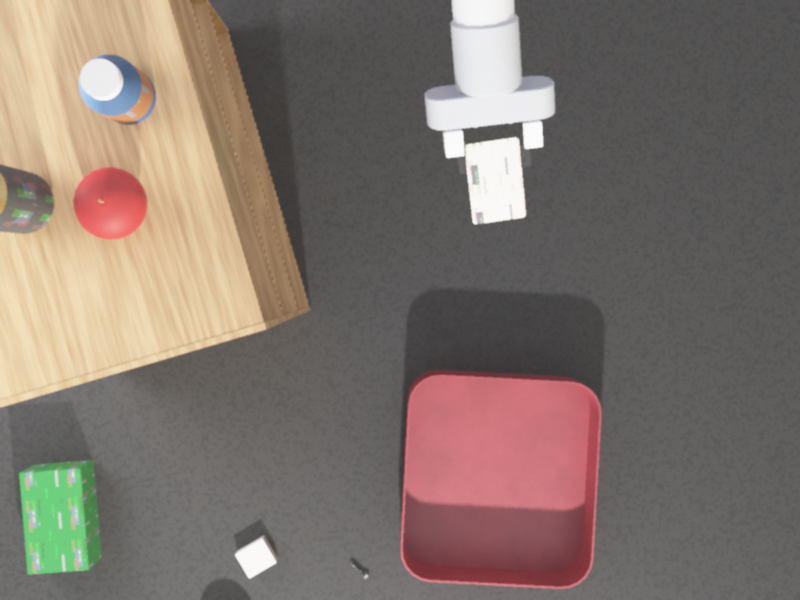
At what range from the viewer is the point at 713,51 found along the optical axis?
156.6 cm

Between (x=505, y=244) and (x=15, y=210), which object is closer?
(x=15, y=210)

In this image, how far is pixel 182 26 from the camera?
3.974 ft

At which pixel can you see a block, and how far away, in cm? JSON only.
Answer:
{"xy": [256, 556], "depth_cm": 155.9}

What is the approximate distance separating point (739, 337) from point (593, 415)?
0.220 meters

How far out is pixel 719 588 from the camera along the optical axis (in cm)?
158.2

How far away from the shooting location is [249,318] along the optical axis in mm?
1043

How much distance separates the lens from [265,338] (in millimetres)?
1574

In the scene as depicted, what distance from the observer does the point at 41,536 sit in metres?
1.514

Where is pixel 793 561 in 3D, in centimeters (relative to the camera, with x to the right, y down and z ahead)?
(51.1, 33.9, 158.1)

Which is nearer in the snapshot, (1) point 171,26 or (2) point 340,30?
(1) point 171,26

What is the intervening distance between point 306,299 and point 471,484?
1.050 ft

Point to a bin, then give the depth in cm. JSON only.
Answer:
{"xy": [500, 479], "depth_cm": 157.5}

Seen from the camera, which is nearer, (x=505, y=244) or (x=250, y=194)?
(x=250, y=194)

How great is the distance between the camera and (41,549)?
1.514 metres

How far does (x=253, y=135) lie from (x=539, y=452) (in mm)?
550

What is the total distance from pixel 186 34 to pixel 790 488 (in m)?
0.954

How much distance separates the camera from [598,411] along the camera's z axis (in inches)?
59.18

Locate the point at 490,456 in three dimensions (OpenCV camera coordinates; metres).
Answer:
(0.117, 0.202, 1.574)
